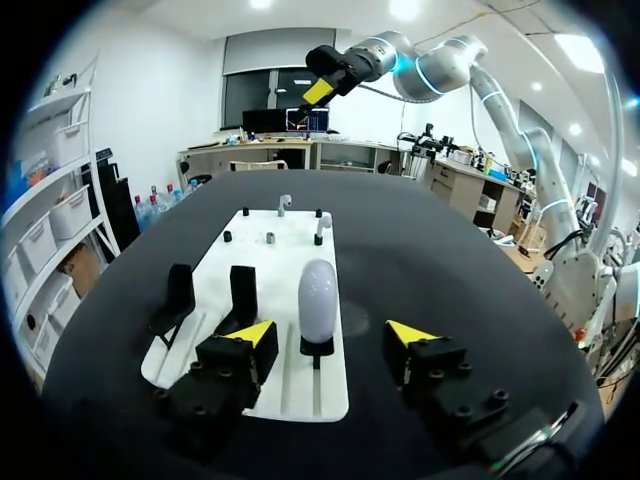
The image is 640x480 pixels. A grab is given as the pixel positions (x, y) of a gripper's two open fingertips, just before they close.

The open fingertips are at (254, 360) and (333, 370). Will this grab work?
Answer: No

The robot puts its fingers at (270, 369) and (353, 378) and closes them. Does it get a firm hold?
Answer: No

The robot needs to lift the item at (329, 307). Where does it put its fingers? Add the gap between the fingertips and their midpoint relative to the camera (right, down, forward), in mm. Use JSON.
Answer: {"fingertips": [[281, 314], [350, 318]], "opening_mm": 45, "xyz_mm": [-9, 47, 129]}

